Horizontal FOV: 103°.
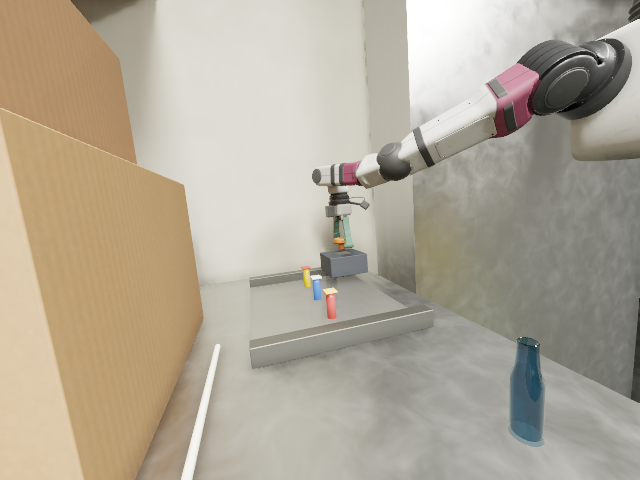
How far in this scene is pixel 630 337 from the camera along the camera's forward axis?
1.130 m

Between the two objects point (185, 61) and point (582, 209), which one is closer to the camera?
point (185, 61)

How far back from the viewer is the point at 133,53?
79.3 cm

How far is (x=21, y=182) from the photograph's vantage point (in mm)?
159

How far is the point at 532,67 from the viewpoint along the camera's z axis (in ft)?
1.419

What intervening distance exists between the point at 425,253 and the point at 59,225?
805 millimetres

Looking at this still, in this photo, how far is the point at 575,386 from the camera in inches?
12.49

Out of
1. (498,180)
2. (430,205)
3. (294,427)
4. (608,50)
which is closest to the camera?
(294,427)

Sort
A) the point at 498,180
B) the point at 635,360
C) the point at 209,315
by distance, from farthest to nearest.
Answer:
1. the point at 635,360
2. the point at 498,180
3. the point at 209,315

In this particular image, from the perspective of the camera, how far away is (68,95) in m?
0.309

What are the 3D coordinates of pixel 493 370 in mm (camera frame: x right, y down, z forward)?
(242, 182, 358)

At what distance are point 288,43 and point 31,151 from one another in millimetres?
981

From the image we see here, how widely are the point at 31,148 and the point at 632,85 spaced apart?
2.461 ft

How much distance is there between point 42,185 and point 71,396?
0.148m

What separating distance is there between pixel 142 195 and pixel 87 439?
26.4cm

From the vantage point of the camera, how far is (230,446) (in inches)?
10.79

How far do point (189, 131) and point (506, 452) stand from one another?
1035mm

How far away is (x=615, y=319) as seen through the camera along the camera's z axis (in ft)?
3.571

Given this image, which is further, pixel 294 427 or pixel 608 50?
pixel 608 50

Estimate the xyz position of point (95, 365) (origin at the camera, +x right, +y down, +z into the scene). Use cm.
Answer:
(-18.2, 10.2, 20.8)

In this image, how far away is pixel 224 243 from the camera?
0.923 metres

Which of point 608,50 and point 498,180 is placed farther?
point 498,180

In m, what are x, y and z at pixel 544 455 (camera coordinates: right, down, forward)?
(0.209, 0.201, 0.239)
